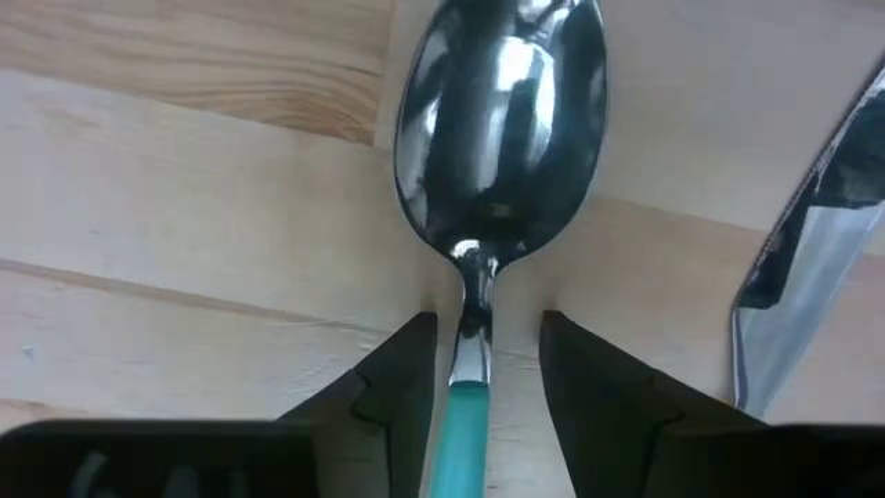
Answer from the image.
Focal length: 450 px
### In the wrist cam view, is the teal-handled spoon located at (498,125) up or down from where the gripper points, and by how much? No need to be exact.
You need 5 centimeters up.

